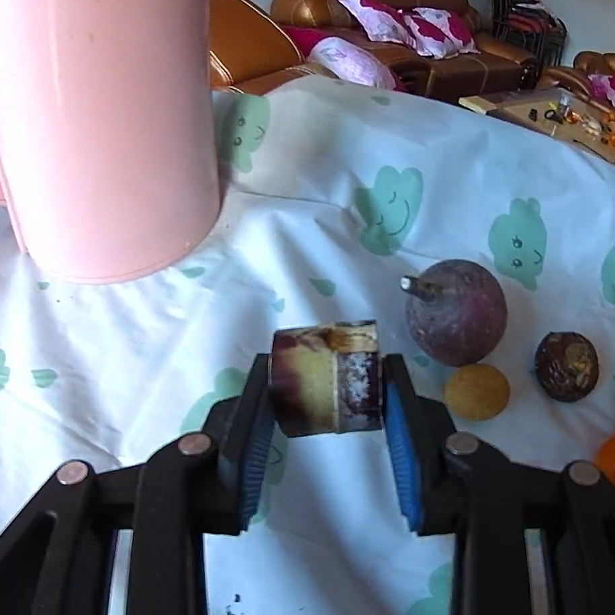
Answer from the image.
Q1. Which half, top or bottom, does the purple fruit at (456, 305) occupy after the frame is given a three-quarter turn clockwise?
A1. top

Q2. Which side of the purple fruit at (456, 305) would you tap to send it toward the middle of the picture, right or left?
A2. right

